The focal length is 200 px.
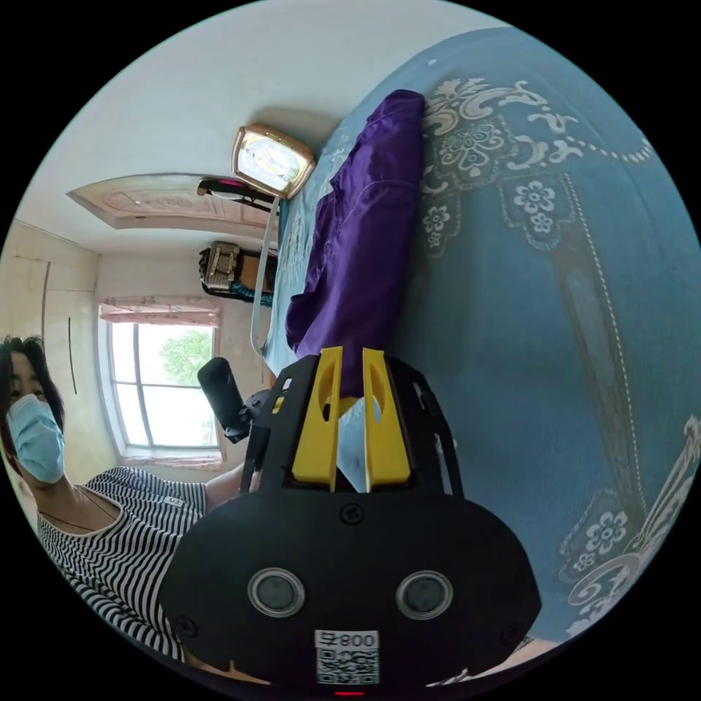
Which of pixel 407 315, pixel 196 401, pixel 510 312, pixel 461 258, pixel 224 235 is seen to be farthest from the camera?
pixel 196 401

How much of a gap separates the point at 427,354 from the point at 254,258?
8.992ft

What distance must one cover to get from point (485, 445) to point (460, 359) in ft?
0.263

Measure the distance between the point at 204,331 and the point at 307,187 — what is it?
311.4 cm

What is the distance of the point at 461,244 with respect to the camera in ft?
0.546

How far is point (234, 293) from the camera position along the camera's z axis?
2.314 metres

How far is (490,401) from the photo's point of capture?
0.475ft

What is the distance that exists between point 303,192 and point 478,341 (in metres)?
0.983

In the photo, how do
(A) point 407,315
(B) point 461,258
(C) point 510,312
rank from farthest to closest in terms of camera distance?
(A) point 407,315
(B) point 461,258
(C) point 510,312

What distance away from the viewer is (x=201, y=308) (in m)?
2.596

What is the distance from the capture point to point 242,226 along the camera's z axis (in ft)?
5.738

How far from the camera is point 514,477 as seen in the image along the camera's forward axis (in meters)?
0.116

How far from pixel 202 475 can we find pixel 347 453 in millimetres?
4469

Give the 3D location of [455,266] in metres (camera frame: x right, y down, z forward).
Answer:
(0.099, -0.085, 0.173)

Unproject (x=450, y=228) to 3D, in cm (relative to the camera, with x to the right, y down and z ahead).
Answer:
(10.0, -13.0, 17.4)

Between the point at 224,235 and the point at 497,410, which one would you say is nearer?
the point at 497,410

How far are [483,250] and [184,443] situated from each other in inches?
185.08

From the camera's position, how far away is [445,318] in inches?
7.25

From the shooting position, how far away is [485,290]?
5.91 inches

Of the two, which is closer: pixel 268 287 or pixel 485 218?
pixel 485 218

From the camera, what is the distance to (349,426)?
0.308 meters

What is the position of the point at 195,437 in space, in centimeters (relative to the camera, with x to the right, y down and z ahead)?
(-303.0, 158.9, 303.2)

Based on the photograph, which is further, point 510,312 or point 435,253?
point 435,253
